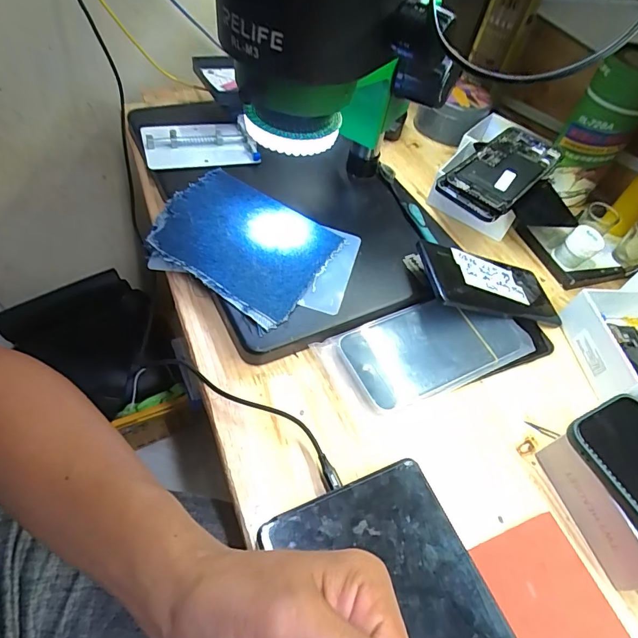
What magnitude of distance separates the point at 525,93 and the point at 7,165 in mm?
762

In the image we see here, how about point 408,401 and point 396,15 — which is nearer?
point 396,15

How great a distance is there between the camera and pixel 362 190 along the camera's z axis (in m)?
0.479

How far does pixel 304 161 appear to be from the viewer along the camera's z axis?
0.450 m

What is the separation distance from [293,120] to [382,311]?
0.178 metres

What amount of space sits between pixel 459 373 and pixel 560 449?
0.091 metres

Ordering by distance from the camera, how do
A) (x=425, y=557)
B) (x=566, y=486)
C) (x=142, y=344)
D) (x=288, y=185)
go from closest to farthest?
(x=425, y=557)
(x=566, y=486)
(x=288, y=185)
(x=142, y=344)

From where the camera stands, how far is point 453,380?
14.01 inches

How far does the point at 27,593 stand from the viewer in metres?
0.344

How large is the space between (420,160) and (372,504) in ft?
1.485

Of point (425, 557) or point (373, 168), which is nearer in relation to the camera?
point (425, 557)

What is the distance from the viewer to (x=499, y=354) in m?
0.371

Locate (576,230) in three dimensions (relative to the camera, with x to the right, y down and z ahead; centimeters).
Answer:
(27.4, -9.4, 45.0)

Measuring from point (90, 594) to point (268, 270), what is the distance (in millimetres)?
303

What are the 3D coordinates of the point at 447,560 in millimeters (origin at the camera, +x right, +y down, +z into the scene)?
(83, 155, 271)

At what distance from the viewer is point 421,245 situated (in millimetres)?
397

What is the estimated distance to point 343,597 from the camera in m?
0.165

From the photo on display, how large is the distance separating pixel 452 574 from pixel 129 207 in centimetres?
70.7

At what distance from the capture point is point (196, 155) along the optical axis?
18.52 inches

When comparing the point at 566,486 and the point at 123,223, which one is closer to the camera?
the point at 566,486

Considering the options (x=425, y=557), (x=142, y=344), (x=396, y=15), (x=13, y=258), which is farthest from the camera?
(x=142, y=344)

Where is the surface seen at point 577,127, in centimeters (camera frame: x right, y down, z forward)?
(29.3, -21.7, 48.1)

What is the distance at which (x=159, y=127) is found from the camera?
18.36 inches
